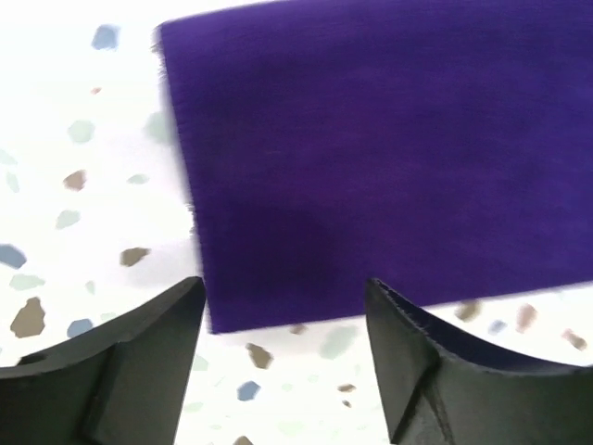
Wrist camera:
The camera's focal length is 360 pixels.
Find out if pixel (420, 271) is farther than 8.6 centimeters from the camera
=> yes
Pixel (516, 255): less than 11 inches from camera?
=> yes
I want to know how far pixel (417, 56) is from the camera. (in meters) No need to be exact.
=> Its depth is about 0.16 meters.
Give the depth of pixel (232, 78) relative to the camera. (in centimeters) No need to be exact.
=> Pixel (232, 78) sits about 16 centimeters away.
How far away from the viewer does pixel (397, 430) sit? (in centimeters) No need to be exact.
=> I'd estimate 10 centimeters.
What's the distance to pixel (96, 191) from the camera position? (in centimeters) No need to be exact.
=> It's about 17 centimeters away.
